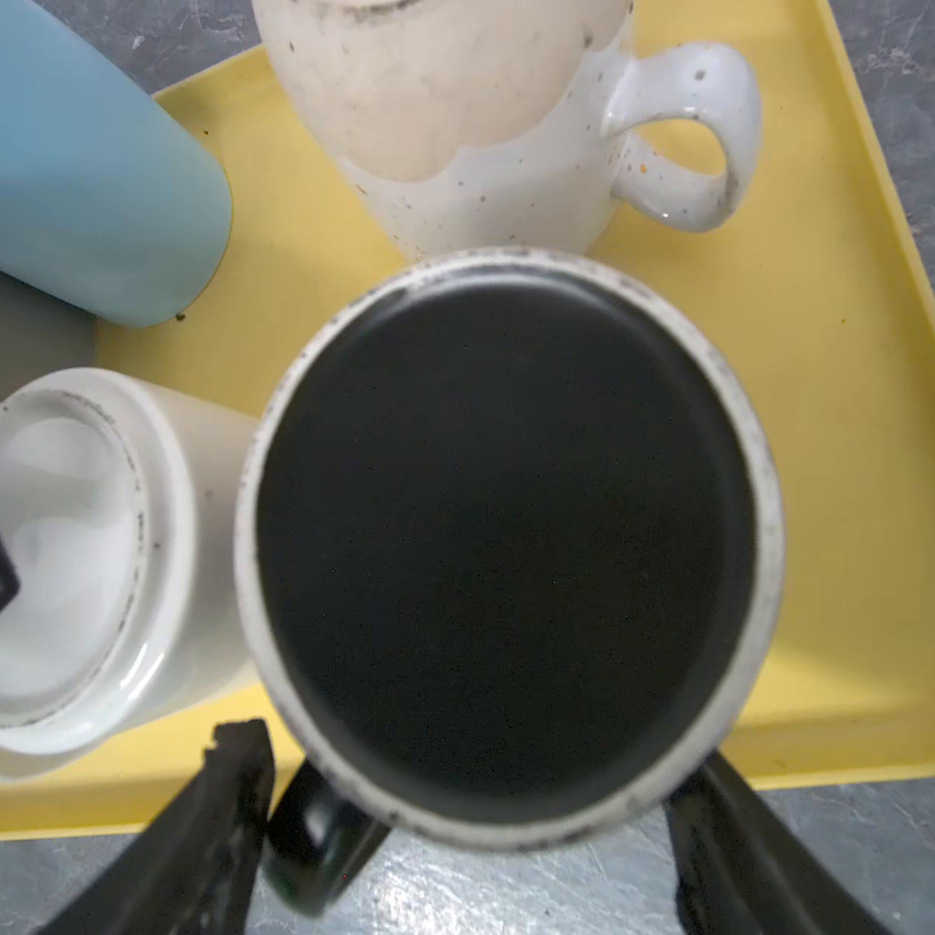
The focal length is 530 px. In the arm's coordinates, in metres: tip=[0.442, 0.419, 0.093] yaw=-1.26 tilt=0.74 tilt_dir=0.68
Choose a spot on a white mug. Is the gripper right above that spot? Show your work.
White mug: pixel (97, 469)
Going straight down, the gripper lands at: (458, 750)
Error right in the picture ≈ -0.080 m
Error up in the picture ≈ 0.050 m
Picture right, in the arm's axes = (cos(yaw), sin(yaw)) = (cos(-1.26), sin(-1.26)) = (0.306, -0.952)
Picture up, in the arm's axes = (-sin(yaw), cos(yaw)) = (0.952, 0.306)
Move = error right × picture right + error up × picture up = -0.080 × (0.306, -0.952) + 0.050 × (0.952, 0.306) = (0.023, 0.091) m
Goal = tip + move = (0.442, 0.419) + (0.023, 0.091) = (0.465, 0.510) m
Length of the move = √(0.023² + 0.091²) = 0.094 m
Lined up (within 0.02 m)? 0.094 ≥ 0.02, so no
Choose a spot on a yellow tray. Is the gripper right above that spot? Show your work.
Yellow tray: pixel (907, 670)
Going straight down, the gripper lands at: (458, 750)
Error right in the picture ≈ 0.097 m
Error up in the picture ≈ 0.005 m
Picture right, in the arm's axes = (cos(yaw), sin(yaw)) = (cos(-1.26), sin(-1.26)) = (0.306, -0.952)
Picture up, in the arm's axes = (-sin(yaw), cos(yaw)) = (0.952, 0.306)
Move = error right × picture right + error up × picture up = 0.097 × (0.306, -0.952) + 0.005 × (0.952, 0.306) = (0.034, -0.091) m
Goal = tip + move = (0.442, 0.419) + (0.034, -0.091) = (0.476, 0.328) m
Length of the move = √(0.034² + (-0.091)²) = 0.097 m
Lined up (within 0.02 m)? 0.097 ≥ 0.02, so no
